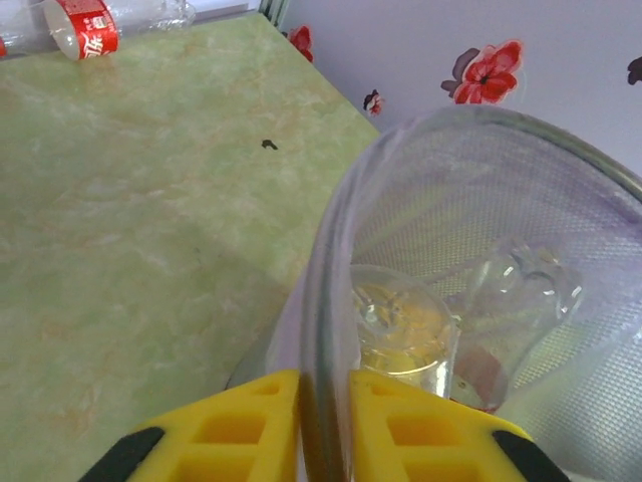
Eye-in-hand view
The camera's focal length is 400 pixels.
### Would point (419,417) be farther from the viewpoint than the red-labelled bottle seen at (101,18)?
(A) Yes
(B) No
B

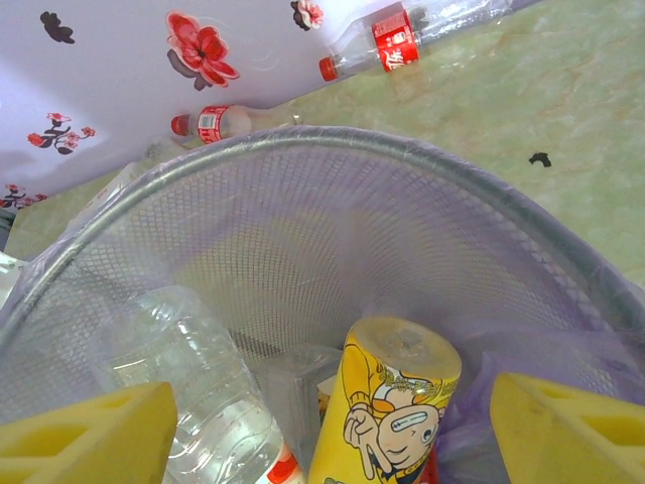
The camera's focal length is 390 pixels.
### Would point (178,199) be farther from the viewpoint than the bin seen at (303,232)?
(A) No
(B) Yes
A

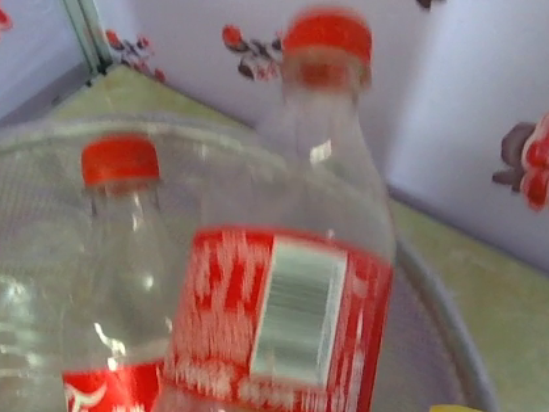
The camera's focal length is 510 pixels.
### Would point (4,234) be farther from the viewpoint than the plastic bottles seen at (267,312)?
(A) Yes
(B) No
A

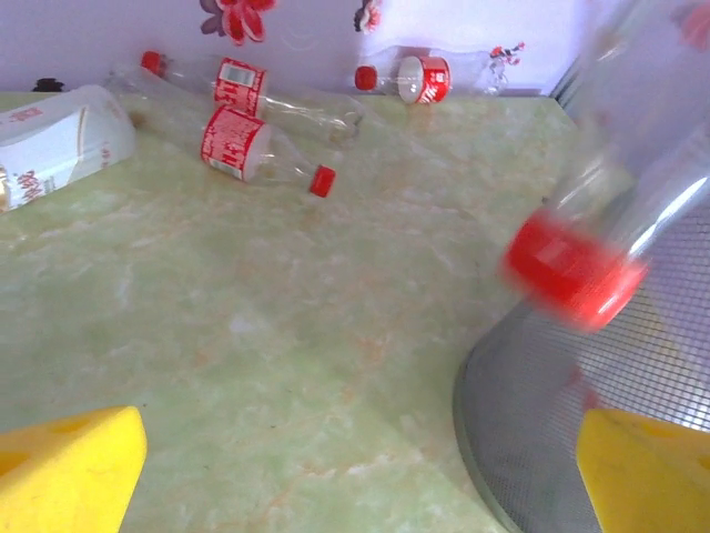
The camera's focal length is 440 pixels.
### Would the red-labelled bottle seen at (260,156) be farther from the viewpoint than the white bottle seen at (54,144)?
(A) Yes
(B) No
A

